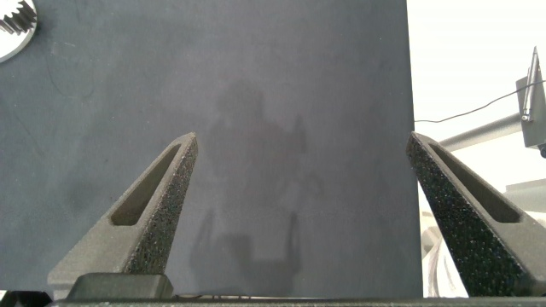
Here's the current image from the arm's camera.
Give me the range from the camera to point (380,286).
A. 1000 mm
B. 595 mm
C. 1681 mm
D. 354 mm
D.

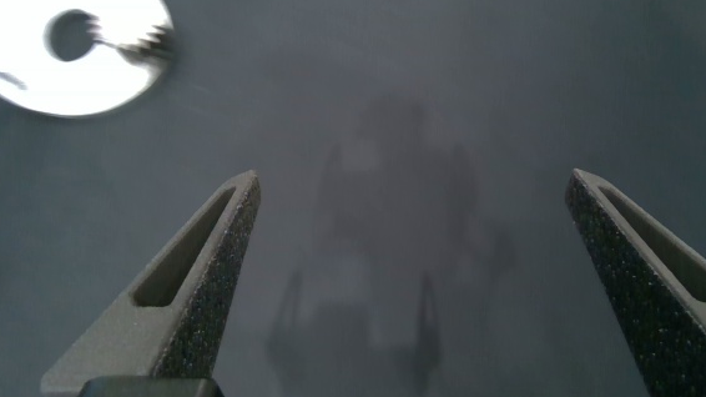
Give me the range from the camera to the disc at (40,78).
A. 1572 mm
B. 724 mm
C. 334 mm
C.

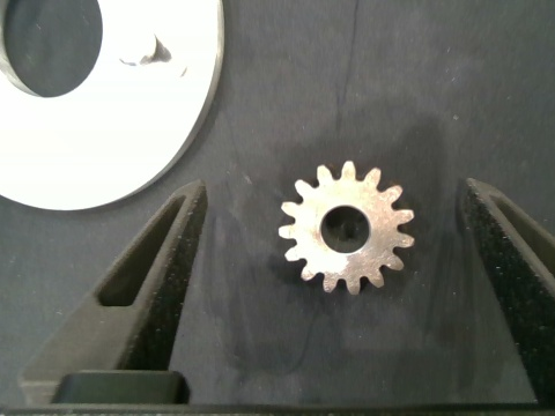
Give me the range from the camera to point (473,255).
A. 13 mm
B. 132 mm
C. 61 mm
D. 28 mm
B.

